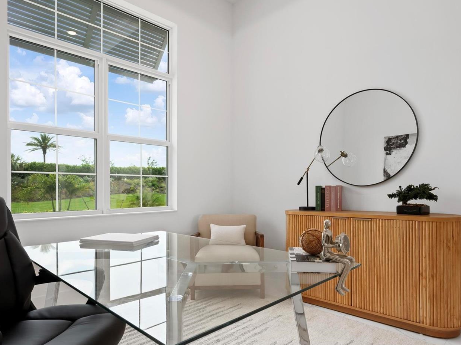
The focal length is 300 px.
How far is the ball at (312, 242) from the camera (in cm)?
120.2
